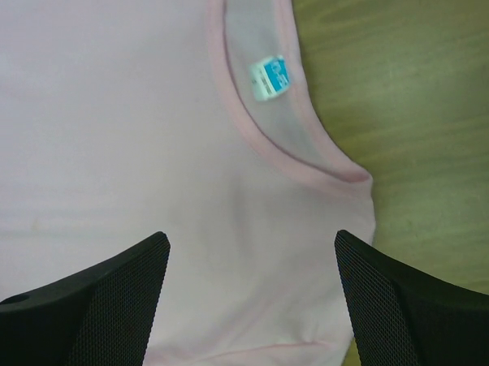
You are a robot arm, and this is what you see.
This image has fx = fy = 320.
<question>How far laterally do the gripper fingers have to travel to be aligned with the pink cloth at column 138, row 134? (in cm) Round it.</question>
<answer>Something like 9cm to the left.</answer>
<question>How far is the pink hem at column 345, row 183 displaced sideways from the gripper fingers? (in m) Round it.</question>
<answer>Should be 0.06m to the right.</answer>
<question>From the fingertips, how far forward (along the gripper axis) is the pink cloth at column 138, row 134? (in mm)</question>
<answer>Looks like 124mm.</answer>
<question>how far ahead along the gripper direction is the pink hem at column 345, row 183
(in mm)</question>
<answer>Around 71mm forward.</answer>
